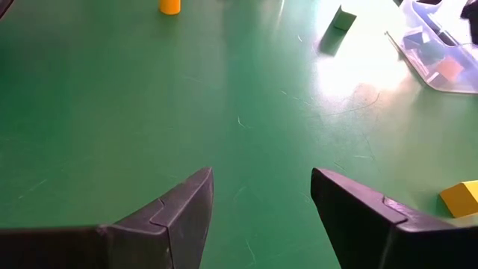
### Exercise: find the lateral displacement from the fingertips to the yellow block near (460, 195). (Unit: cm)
22 to the right

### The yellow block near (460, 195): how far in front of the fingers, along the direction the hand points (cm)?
12

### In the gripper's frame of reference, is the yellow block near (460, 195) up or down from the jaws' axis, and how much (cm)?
9 down

